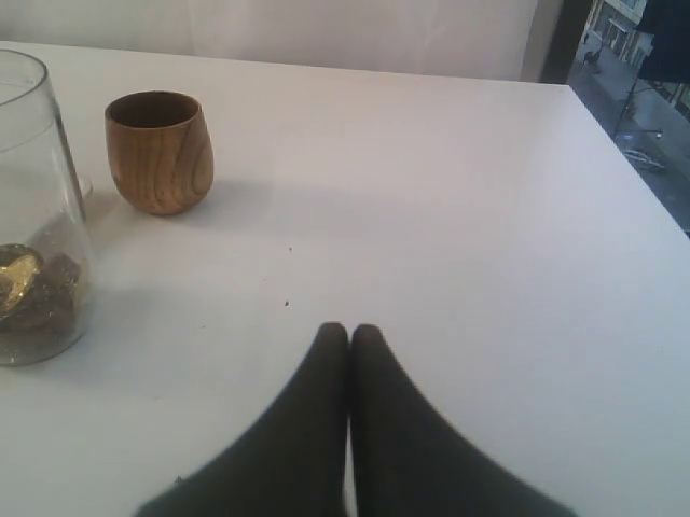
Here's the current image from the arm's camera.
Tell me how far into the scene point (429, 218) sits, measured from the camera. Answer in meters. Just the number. 0.453
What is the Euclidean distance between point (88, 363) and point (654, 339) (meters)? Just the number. 0.354
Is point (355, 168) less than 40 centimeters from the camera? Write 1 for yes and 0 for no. 0
